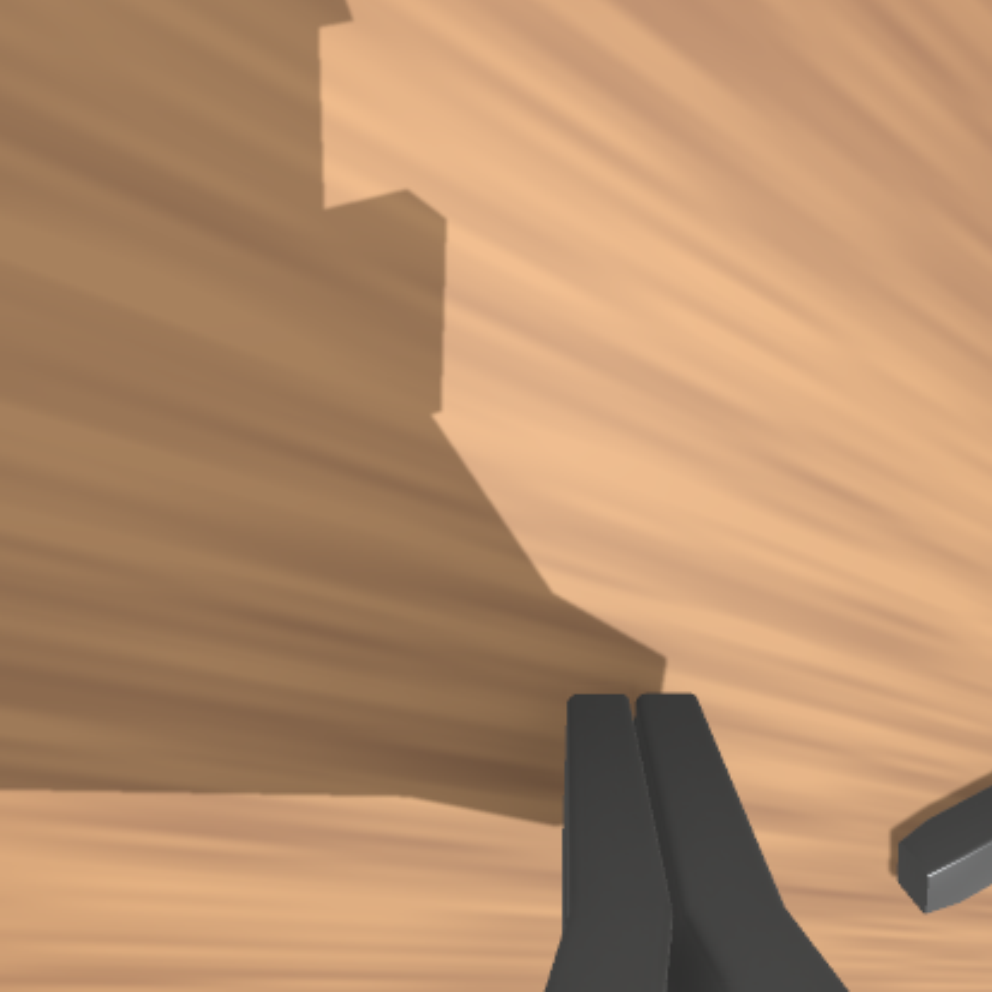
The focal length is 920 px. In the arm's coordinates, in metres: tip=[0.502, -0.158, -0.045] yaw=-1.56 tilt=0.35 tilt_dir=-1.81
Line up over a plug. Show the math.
Plug: pixel (985, 837)
Spot straight below the gripper: (615, 749)
Gap right in the picture ≈ 0.062 m
Gap up in the picture ≈ -0.034 m
Picture right, in the arm's axes = (cos(yaw), sin(yaw)) = (cos(-1.56), sin(-1.56)) = (0.011, -1.000)
Picture up, in the arm's axes = (-sin(yaw), cos(yaw)) = (1.000, 0.011)
Move = gap right × picture right + gap up × picture up = 0.062 × (0.011, -1.000) + (-0.034) × (1.000, 0.011) = (-0.033, -0.062) m
Goal = tip + move = (0.502, -0.158) + (-0.033, -0.062) = (0.469, -0.220) m
Distance to move = √((-0.033)² + (-0.062)²) = 0.070 m
Lined up before the move (within 0.02 m)? 0.070 ≥ 0.02, so no
